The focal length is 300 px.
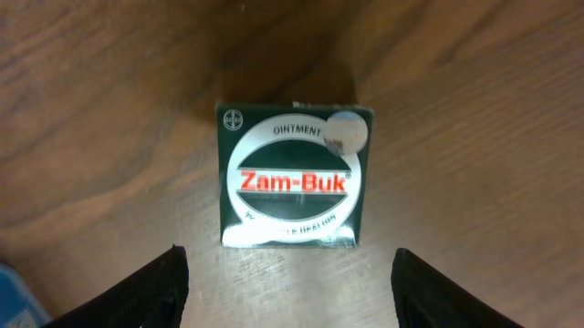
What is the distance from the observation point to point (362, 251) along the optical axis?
0.532 feet

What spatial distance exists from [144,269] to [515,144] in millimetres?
170

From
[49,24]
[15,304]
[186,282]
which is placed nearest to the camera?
[186,282]

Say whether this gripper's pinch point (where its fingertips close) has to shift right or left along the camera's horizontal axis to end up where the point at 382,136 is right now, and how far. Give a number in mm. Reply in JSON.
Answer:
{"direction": "right", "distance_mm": 46}

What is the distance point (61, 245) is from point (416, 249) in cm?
19.5

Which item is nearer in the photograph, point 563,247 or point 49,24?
point 49,24

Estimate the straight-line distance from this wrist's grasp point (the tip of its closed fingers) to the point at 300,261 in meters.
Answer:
0.072

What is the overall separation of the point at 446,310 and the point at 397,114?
97mm

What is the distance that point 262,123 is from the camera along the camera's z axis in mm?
116

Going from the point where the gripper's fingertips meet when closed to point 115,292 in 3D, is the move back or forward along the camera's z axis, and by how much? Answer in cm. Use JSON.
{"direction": "back", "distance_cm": 3.1}

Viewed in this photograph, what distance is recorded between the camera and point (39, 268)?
16.4 centimetres

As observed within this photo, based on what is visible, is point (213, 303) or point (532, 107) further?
point (213, 303)

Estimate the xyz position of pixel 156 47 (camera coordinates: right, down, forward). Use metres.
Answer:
(-0.060, -0.052, 0.133)

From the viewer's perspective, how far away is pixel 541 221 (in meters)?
0.159

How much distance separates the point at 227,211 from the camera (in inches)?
4.90

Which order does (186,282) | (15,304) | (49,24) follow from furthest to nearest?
1. (15,304)
2. (49,24)
3. (186,282)

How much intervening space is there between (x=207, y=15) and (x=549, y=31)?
0.153 meters

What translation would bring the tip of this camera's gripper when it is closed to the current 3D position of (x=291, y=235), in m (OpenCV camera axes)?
(0.001, -0.003, 0.034)

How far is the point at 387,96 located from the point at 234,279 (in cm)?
12.8

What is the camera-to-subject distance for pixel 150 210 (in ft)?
0.508

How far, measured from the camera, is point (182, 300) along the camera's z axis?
9.1cm

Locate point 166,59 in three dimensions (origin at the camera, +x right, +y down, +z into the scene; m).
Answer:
(-0.056, -0.047, 0.134)

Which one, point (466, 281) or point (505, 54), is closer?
point (505, 54)

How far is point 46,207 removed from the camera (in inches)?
6.06

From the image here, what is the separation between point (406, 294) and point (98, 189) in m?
0.150

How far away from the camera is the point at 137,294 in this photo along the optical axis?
0.065m

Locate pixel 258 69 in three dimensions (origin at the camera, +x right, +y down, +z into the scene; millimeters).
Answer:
(-14, -43, 136)
